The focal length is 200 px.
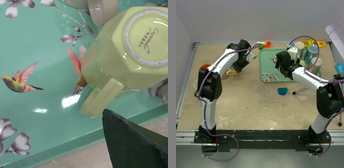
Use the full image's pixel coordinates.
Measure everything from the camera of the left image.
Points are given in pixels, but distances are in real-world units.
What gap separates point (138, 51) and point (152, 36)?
0.018 m

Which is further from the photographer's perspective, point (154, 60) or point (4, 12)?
point (4, 12)

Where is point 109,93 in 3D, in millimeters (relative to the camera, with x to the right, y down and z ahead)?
(24, 9, 197)

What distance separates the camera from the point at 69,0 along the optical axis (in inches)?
10.57

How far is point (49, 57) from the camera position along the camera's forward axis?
0.270 m

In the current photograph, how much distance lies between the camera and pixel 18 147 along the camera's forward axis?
0.249 metres

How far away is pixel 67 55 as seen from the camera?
0.274 meters

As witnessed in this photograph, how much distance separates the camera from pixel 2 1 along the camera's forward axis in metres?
0.269

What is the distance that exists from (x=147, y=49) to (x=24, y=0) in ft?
0.627

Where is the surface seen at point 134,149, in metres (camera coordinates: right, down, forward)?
(0.023, 0.031, 0.096)

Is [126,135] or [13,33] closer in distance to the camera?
[126,135]

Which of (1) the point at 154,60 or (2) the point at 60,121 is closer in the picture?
(1) the point at 154,60

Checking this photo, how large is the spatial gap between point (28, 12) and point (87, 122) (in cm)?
17.4

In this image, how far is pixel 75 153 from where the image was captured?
265 millimetres

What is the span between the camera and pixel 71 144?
0.258 m

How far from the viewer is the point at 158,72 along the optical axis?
173mm

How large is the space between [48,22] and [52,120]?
0.445 ft
